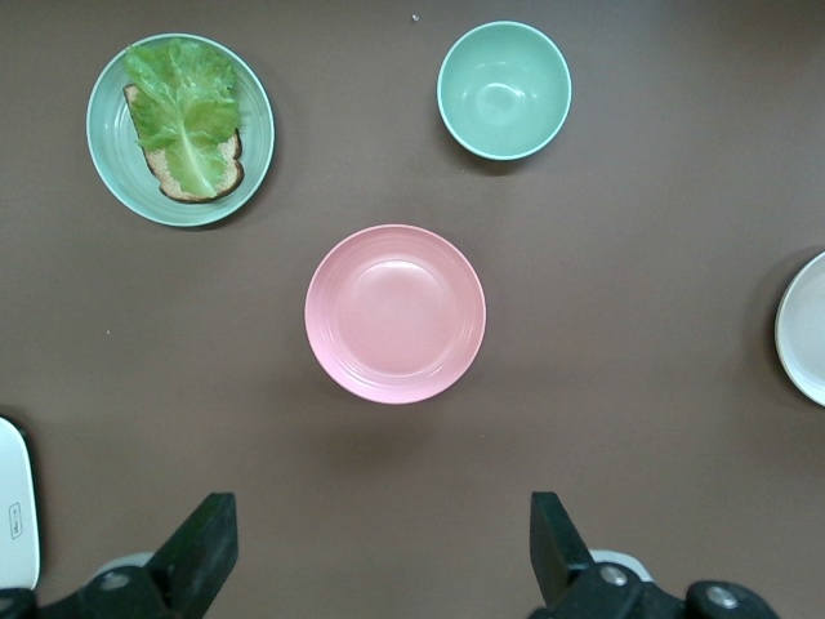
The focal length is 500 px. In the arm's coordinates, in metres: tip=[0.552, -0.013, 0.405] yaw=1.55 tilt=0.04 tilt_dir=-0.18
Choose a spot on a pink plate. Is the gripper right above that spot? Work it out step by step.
Pink plate: at (393, 315)
Where the gripper would land: (410, 323)
Offset right in the image ≈ -0.018 m
Offset up in the image ≈ 0.010 m
Image right, in the arm's axes = (cos(yaw), sin(yaw)) = (cos(1.55), sin(1.55)) = (0.021, 1.000)
Image up, in the arm's axes = (-sin(yaw), cos(yaw)) = (-1.000, 0.021)
Move = offset right × image right + offset up × image up = -0.018 × (0.021, 1.000) + 0.010 × (-1.000, 0.021) = (-0.010, -0.018) m
New position = tip + move = (0.552, -0.013) + (-0.010, -0.018) = (0.542, -0.031) m
Distance to move = √((-0.010)² + (-0.018)²) = 0.021 m
Lined up (within 0.02 m)? 0.021 ≥ 0.02, so no
